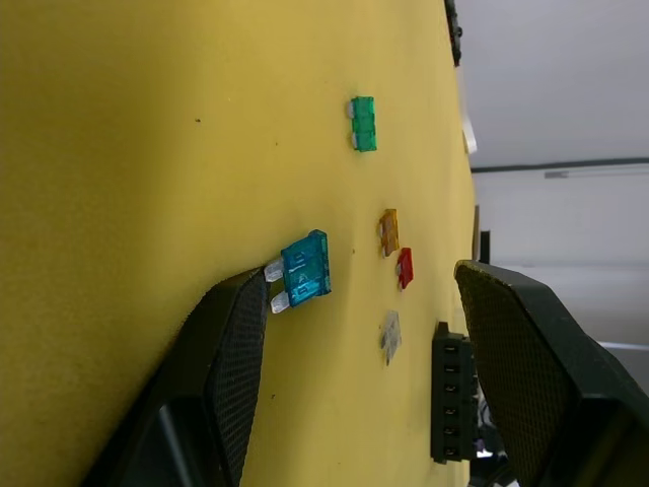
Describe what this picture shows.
Two black gripper fingers are over a yellow surface with several small coloured blade fuses on it, and a black slotted block stands nearby.
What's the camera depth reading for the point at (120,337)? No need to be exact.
6 centimeters.
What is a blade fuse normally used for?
It protects an electrical circuit by breaking the connection when too much current flows.
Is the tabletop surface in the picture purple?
No, it isn't.
